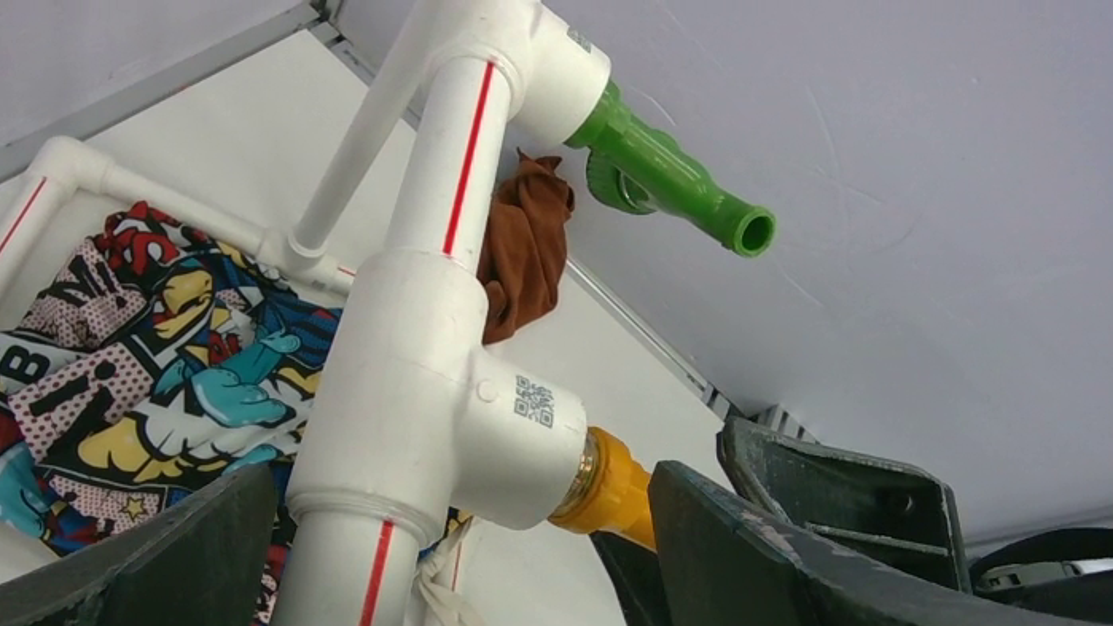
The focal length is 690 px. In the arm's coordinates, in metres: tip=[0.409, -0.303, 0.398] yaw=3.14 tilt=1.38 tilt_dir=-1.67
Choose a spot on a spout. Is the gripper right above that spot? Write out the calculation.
Spout: pixel (644, 176)
Spot straight below the gripper: (440, 484)
Error right in the picture ≈ 0.087 m
Error up in the picture ≈ 0.137 m
Picture right, in the arm's axes = (cos(yaw), sin(yaw)) = (cos(3.14), sin(3.14)) = (-1.000, 0.002)
Picture up, in the arm's axes = (-sin(yaw), cos(yaw)) = (-0.002, -1.000)
Move = error right · picture right + error up · picture up = 0.087 · (-1.000, 0.002) + 0.137 · (-0.002, -1.000) = (-0.087, -0.137) m
New position = tip + move = (0.409, -0.303) + (-0.087, -0.137) = (0.322, -0.440) m
Distance to move = √((-0.087)² + (-0.137)²) = 0.162 m
Lined up (within 0.02 m)? 0.162 ≥ 0.02, so no
